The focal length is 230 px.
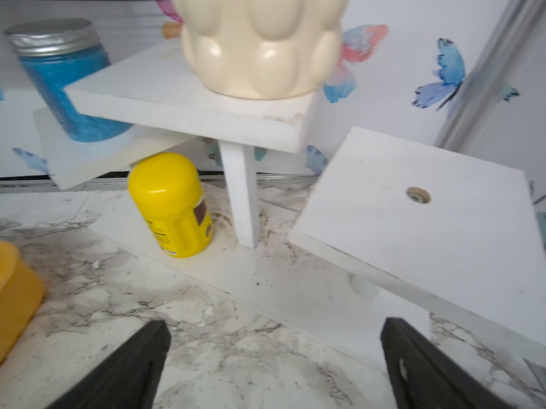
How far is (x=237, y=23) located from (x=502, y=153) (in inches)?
16.60

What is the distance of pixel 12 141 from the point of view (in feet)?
1.347

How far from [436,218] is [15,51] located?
1.115ft

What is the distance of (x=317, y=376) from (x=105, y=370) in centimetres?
22.8

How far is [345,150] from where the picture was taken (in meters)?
0.219

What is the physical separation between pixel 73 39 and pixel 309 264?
0.311 m

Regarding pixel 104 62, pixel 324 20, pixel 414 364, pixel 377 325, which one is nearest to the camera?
pixel 414 364

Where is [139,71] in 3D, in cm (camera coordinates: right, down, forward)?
(-9.3, -8.7, 15.8)

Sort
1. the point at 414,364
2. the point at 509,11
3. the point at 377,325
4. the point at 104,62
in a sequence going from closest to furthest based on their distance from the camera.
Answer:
the point at 414,364 → the point at 104,62 → the point at 377,325 → the point at 509,11

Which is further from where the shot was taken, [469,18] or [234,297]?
[469,18]

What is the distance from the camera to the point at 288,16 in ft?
0.330

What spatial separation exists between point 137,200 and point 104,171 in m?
0.039

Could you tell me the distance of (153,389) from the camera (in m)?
0.088

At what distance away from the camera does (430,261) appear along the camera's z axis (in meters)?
0.143

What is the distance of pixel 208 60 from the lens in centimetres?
11.9

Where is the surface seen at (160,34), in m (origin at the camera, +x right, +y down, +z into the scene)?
(-0.147, -0.207, 0.297)

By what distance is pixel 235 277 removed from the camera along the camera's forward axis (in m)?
0.291

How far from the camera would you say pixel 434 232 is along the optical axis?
0.518 feet

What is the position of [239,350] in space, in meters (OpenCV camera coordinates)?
(-0.037, 0.149, 0.253)

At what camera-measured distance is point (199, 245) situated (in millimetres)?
300

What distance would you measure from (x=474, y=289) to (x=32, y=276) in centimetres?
41.8

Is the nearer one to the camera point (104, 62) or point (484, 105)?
point (104, 62)
